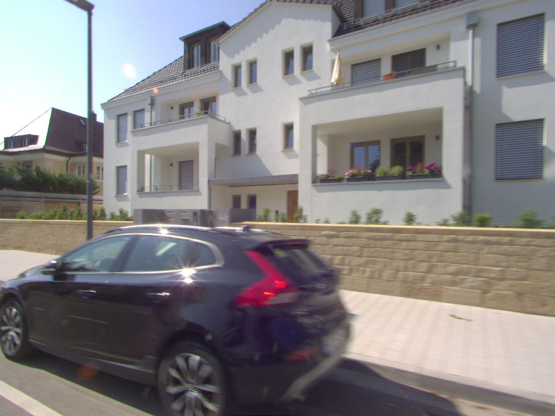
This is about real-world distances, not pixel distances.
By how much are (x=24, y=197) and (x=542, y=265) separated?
21.2 m

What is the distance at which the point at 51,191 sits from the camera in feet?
68.3

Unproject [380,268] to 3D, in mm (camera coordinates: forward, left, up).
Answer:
(6546, -1937, -1100)

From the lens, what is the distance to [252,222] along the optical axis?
8.45 meters

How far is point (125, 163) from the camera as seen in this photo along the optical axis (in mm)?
19499

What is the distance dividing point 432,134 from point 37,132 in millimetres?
35686

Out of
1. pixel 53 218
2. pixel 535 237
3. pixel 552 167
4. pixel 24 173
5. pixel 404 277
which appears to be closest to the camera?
pixel 535 237

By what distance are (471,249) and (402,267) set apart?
44.9 inches

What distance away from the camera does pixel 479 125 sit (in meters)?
11.0

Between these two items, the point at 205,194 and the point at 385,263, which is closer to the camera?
the point at 385,263

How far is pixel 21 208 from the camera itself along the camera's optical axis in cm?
1726

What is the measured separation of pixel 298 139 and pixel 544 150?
7.91 metres

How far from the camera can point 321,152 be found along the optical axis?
1357 centimetres

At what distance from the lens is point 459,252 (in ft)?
19.5

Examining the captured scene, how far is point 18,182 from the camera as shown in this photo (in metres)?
19.1

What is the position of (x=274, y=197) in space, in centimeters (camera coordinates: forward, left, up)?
(1456, 12, 45)

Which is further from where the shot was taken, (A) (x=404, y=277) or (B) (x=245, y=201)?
(B) (x=245, y=201)

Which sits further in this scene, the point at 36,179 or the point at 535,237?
the point at 36,179

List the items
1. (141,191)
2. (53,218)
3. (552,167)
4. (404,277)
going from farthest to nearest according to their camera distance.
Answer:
(141,191), (53,218), (552,167), (404,277)

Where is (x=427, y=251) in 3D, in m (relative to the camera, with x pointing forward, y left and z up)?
(6.19, -2.65, -0.74)

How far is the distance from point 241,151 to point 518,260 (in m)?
11.7

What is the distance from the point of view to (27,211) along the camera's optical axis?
57.3 ft

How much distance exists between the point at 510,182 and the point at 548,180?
870 mm
